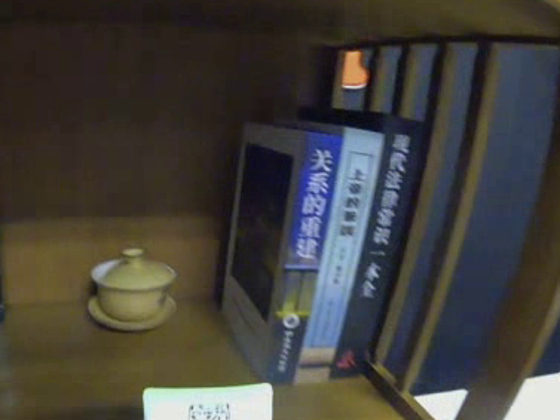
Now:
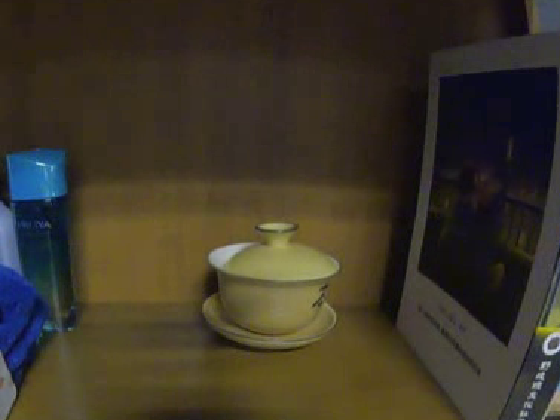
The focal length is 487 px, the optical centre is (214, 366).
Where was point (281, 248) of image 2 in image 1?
[137, 266]
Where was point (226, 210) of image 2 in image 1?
[102, 236]
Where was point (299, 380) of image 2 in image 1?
[149, 350]
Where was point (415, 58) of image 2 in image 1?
[238, 121]
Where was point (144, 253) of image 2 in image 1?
[44, 268]
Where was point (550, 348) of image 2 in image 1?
[289, 323]
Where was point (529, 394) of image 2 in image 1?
[283, 351]
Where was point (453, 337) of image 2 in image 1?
[246, 317]
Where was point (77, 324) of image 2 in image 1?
[5, 319]
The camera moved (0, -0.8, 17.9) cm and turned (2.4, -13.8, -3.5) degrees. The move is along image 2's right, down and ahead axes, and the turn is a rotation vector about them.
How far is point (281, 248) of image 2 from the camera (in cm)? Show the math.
In image 1: (137, 266)
Lens distortion: too large to triangulate
Depth ≈ 31.6 cm
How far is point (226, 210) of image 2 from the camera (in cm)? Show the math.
In image 1: (102, 236)
Lens distortion: too large to triangulate
Depth ≈ 35.9 cm
